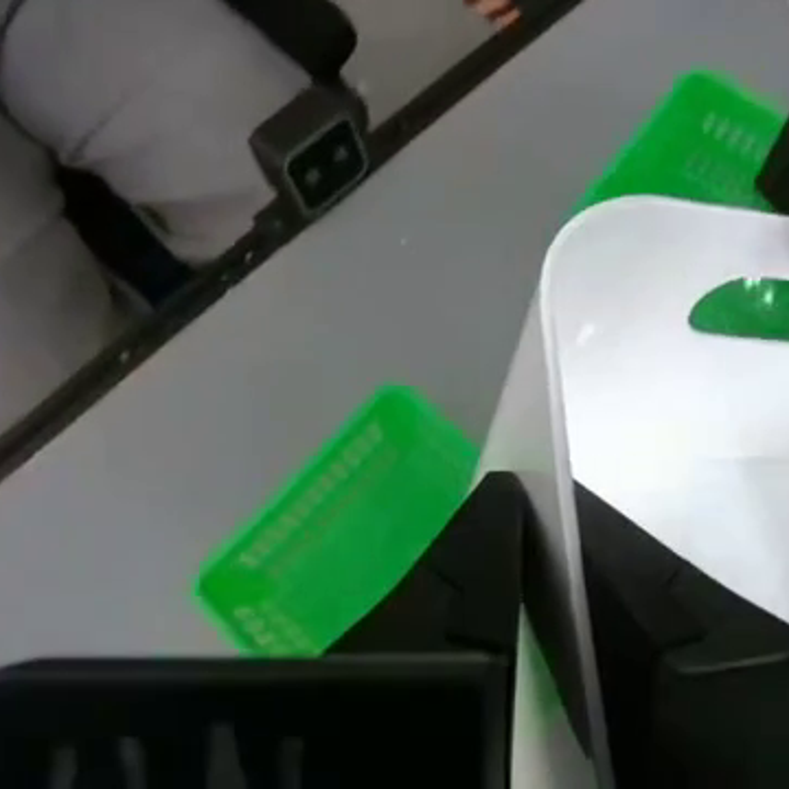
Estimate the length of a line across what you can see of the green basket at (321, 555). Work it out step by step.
Actual size ~ 12.0 cm
Edges: (233, 641), (450, 424)
Size in the image = sqrt((450 - 233)**2 + (641 - 424)**2) = 307 px
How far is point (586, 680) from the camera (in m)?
0.075
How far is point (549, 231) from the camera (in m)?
0.359
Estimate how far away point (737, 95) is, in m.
0.311
